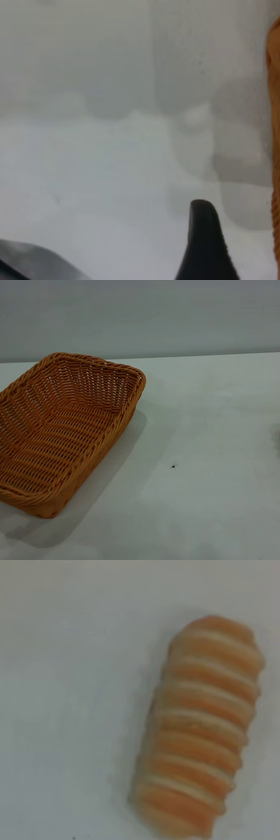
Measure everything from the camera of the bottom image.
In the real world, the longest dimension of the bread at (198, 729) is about 14.5 cm.
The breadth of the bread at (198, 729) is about 6.3 cm.
